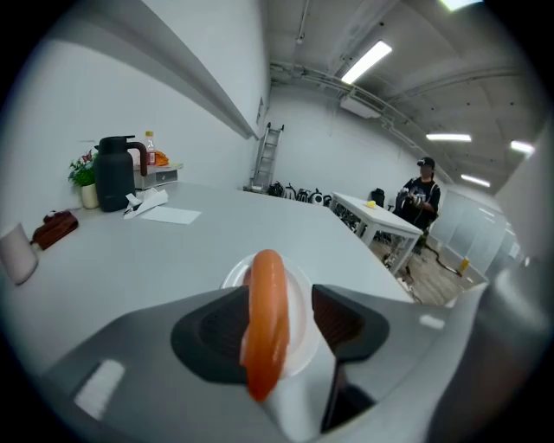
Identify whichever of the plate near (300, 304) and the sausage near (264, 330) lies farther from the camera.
plate
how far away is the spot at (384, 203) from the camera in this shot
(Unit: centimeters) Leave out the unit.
343.2
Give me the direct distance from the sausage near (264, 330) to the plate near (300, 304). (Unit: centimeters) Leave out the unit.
7.3
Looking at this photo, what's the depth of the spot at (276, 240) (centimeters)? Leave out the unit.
29.9
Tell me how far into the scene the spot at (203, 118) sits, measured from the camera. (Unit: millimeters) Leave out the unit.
827
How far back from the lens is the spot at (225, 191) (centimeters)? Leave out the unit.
57.0
